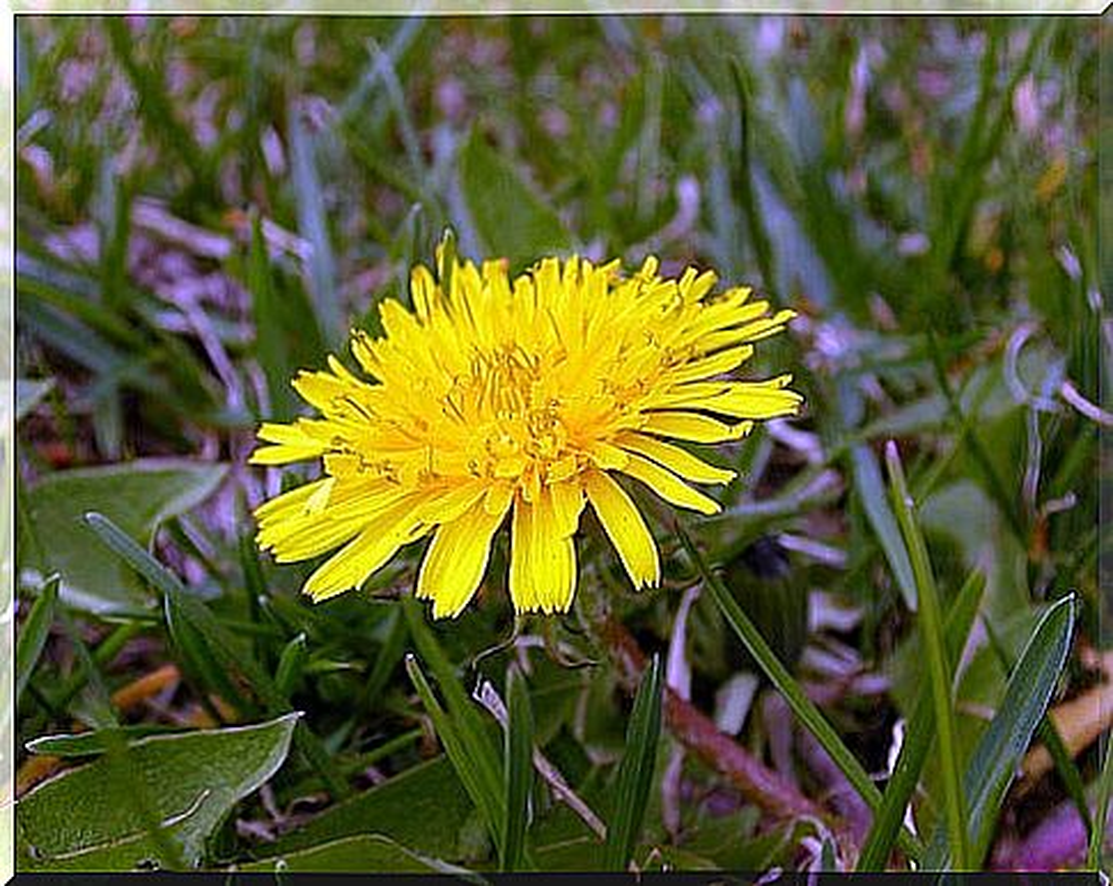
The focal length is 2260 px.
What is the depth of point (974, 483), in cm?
20.1
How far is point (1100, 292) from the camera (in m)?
0.21
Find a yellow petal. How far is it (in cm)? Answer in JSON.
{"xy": [625, 529], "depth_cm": 15.5}
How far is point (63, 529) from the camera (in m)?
0.19
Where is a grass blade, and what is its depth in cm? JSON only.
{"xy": [932, 657], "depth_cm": 15.2}
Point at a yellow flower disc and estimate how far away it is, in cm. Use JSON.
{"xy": [519, 423], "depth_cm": 15.8}
